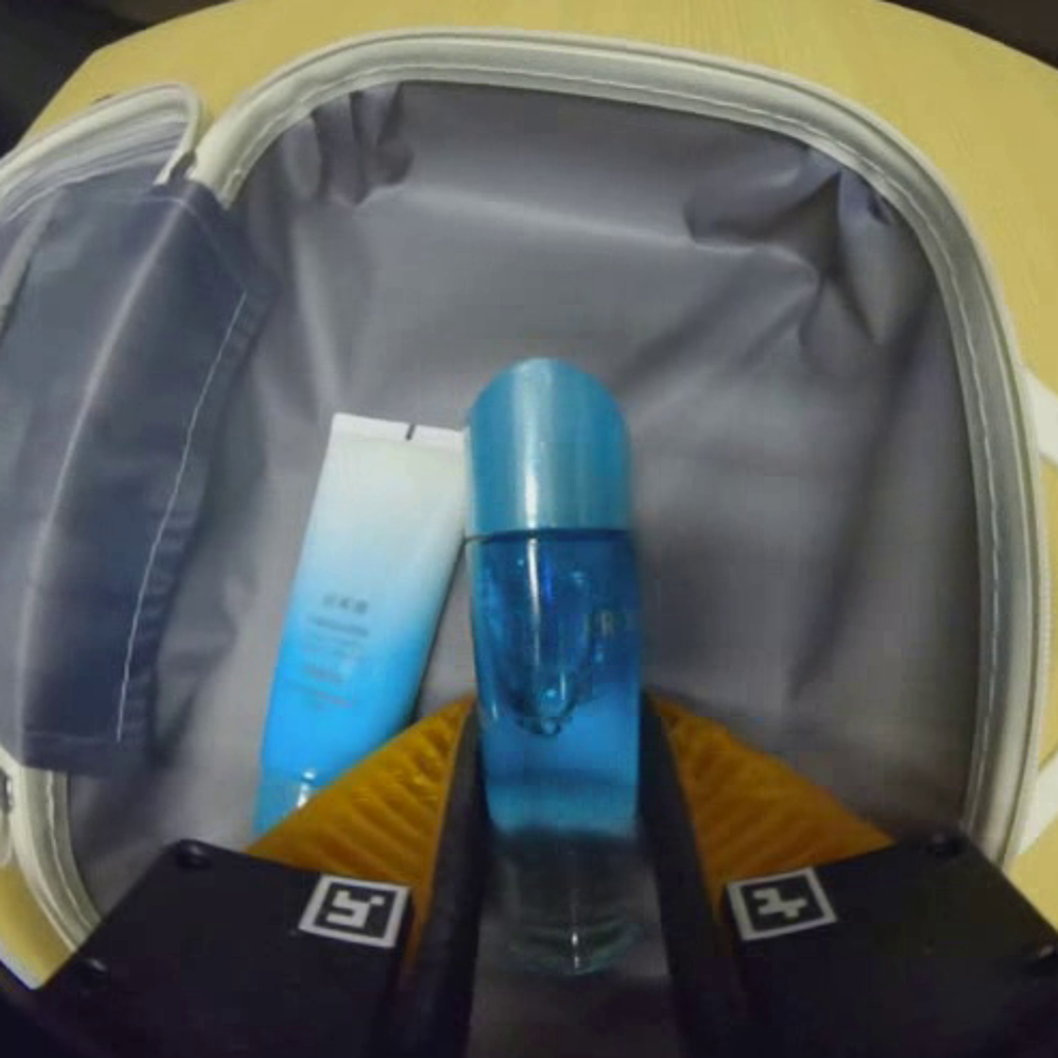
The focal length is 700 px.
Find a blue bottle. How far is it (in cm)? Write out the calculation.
Location: (552, 584)
Opposite edges: (478, 672), (640, 661)
Span in pixels = √((640 − 478)² + (672 − 661)²) = 162 px
Actual span ≈ 3.0 cm
Depth = focal length × actual span ÷ span in pixels = 700 × 3.0 ÷ 162 = 13.0 cm
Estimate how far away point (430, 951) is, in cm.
6.6
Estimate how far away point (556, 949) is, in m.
0.114
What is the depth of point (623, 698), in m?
0.124
